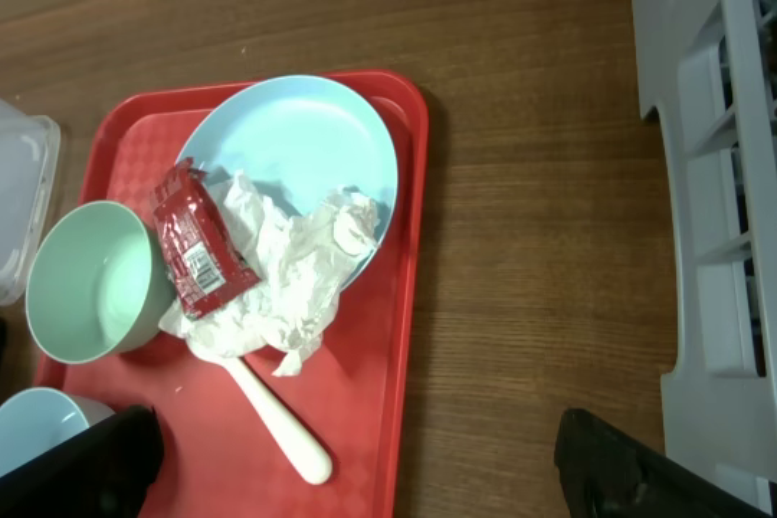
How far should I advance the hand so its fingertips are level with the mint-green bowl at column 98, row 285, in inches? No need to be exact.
11 in
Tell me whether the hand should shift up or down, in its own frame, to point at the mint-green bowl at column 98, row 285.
Down
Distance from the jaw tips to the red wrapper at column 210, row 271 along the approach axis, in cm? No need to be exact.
21 cm
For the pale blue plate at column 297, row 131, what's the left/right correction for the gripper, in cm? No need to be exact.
5 cm left
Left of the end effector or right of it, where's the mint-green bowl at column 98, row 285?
Left
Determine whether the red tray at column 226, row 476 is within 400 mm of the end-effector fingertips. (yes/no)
Yes
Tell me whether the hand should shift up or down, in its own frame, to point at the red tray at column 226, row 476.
Down
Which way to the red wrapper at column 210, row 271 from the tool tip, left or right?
Left
